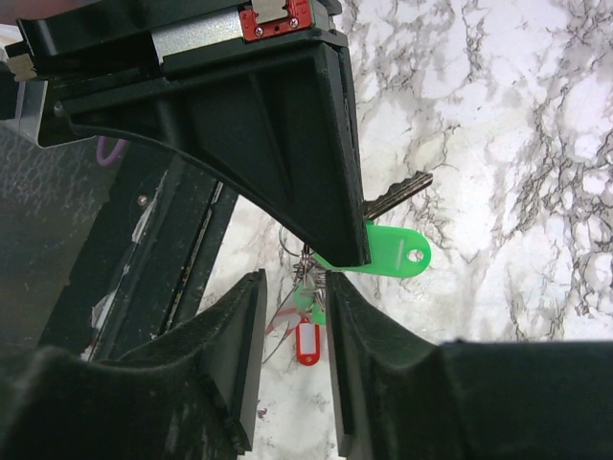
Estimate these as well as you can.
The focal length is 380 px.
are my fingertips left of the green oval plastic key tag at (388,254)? yes
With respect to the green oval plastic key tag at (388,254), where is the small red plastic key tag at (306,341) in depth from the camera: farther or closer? farther
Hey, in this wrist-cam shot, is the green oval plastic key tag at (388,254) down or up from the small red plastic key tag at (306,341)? up
